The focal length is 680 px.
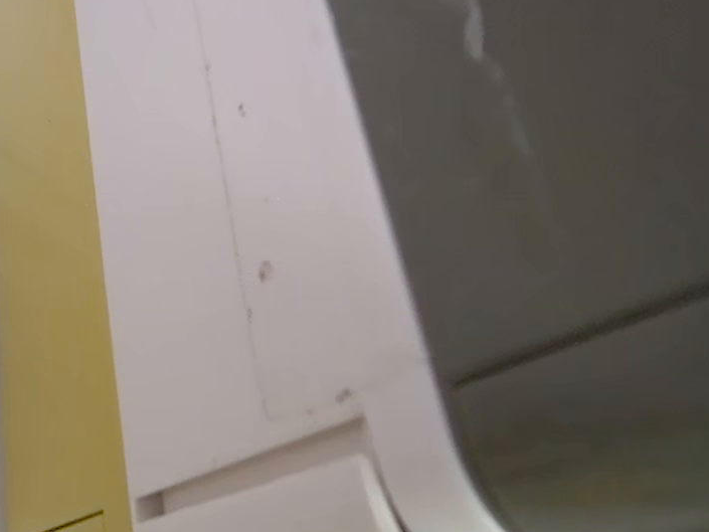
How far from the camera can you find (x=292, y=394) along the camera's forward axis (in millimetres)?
84

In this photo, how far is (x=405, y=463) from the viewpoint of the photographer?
73 mm

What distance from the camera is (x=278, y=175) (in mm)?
90

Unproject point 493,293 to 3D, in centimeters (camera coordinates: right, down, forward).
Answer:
(1.1, 0.2, 6.7)

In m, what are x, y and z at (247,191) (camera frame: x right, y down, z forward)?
(-0.015, -0.010, 0.095)

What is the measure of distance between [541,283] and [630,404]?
0.01 metres

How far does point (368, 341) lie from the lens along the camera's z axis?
3.00 inches

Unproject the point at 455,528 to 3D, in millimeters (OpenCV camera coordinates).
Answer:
(9, 24, 73)

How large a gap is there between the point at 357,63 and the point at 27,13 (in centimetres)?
14.4

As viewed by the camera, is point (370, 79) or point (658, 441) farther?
point (370, 79)

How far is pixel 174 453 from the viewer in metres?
0.10

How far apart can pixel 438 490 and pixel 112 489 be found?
0.246ft

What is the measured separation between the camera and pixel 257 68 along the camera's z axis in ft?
0.32

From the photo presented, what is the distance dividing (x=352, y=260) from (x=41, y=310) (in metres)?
0.11

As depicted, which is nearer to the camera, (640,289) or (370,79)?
(640,289)

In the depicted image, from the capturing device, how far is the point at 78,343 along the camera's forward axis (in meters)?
0.14

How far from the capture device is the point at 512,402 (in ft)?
0.21

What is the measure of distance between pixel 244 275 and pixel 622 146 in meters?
0.05

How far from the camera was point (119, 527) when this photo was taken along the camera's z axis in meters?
0.12
